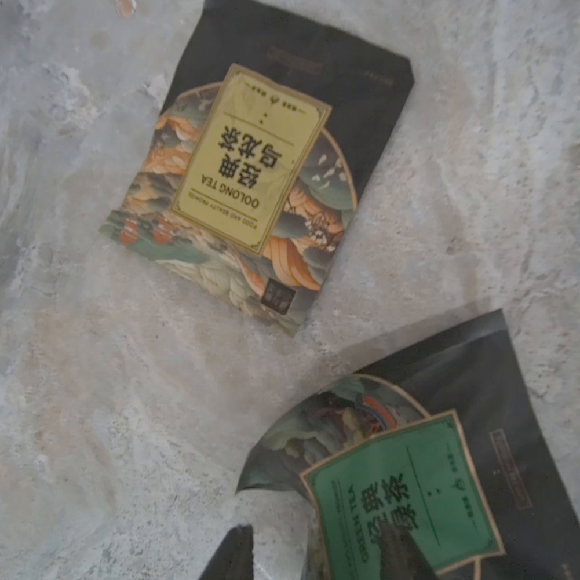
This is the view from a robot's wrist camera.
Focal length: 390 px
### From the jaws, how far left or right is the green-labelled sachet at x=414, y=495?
My estimate is 2.7 cm right.

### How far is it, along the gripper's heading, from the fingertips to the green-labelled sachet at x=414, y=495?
About 1.5 cm, forward only.

